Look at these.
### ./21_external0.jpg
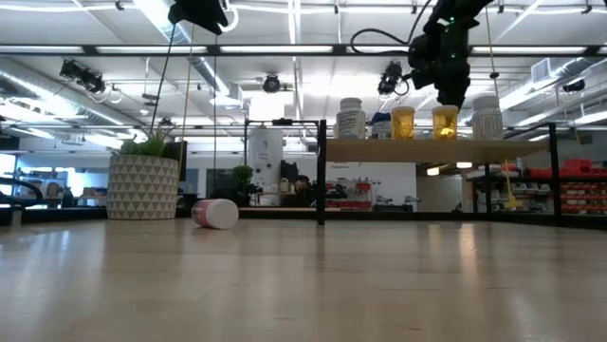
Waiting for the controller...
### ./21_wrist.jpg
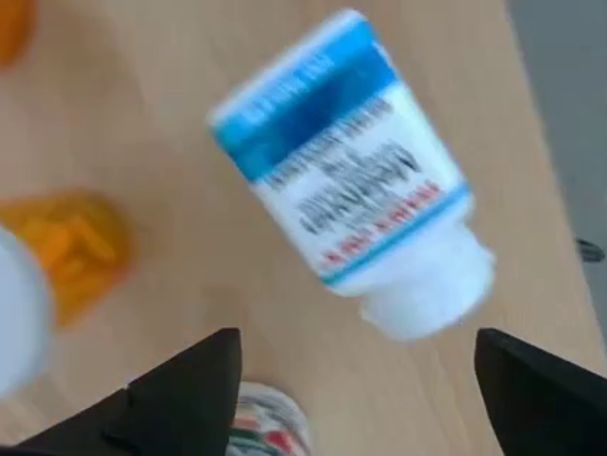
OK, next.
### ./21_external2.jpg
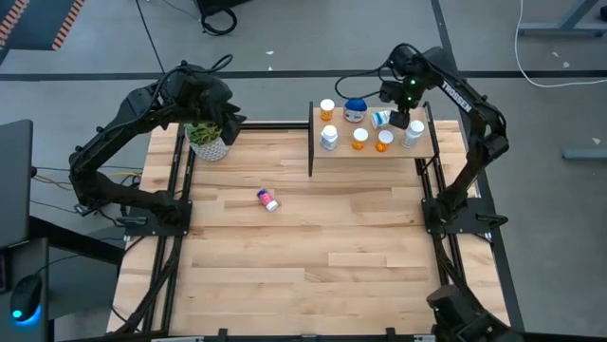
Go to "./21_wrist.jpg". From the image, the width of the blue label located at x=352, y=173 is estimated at 4.8 cm.
